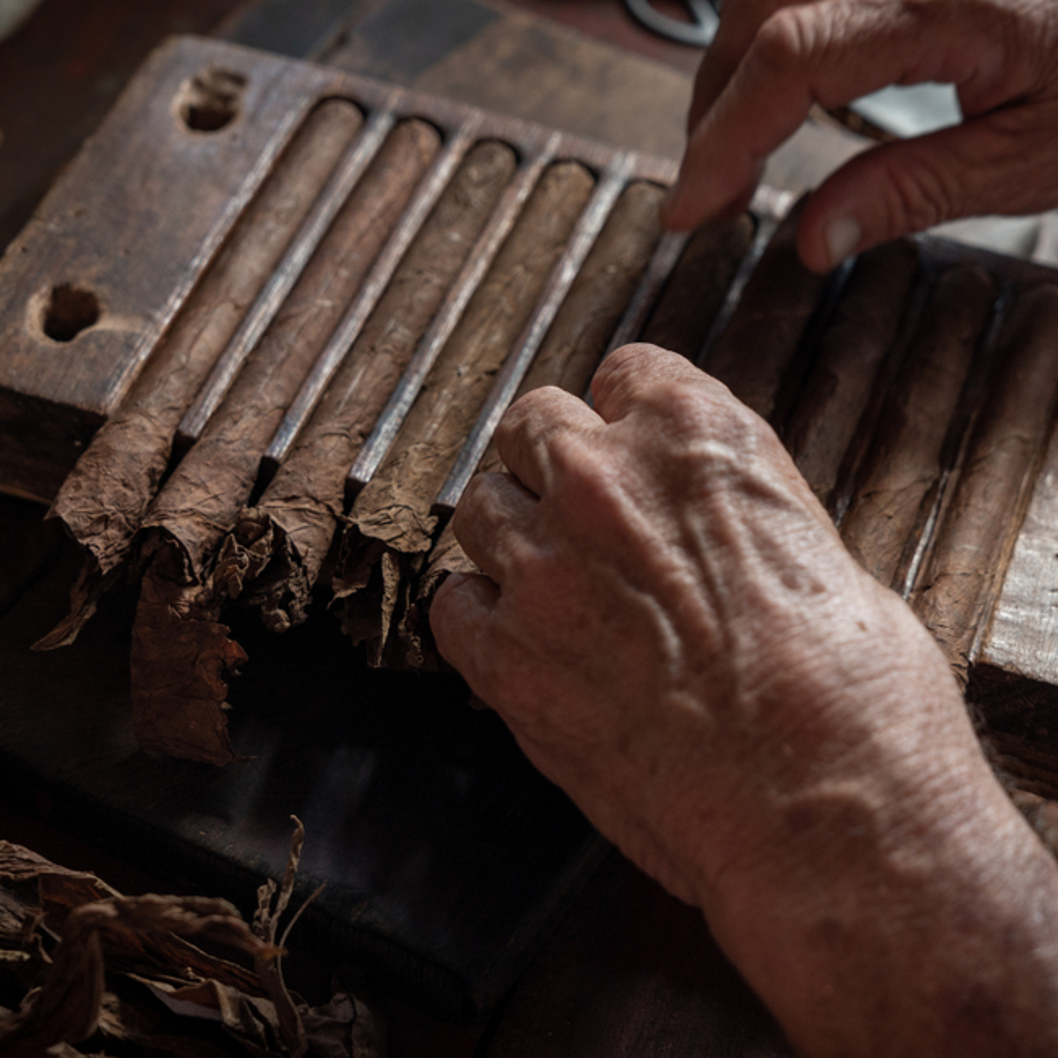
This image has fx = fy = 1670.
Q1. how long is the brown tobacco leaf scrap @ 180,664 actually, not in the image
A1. 1.7 inches.

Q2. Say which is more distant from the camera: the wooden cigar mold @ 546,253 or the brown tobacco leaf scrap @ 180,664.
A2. The wooden cigar mold.

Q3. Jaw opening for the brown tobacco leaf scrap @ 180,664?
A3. 0.9 inches.

